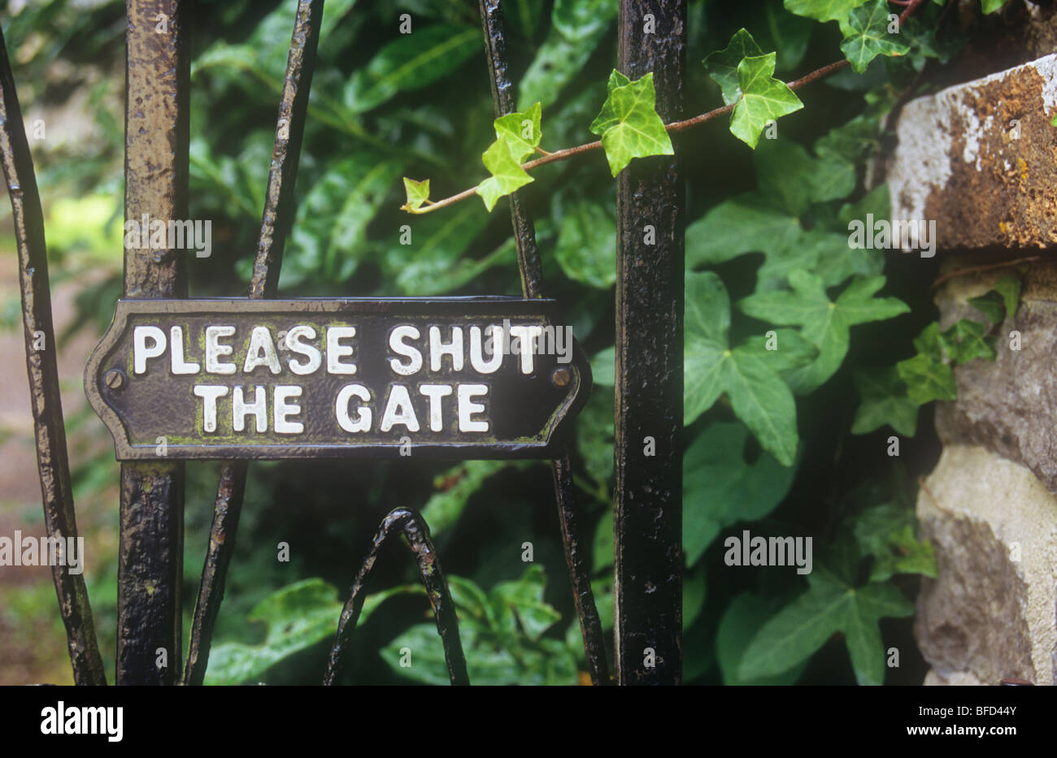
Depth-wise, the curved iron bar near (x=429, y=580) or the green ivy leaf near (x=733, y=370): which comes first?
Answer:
I'd say the curved iron bar.
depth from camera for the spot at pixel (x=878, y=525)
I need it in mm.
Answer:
Roughly 424 mm.
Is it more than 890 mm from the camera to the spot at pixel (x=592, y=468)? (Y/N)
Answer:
N.
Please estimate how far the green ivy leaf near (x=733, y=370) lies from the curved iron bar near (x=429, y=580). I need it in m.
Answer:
Roughly 0.163 m in a straight line.
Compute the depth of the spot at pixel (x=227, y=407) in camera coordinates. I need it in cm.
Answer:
Roughly 32.6 cm.
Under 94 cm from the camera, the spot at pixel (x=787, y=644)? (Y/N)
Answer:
Y.
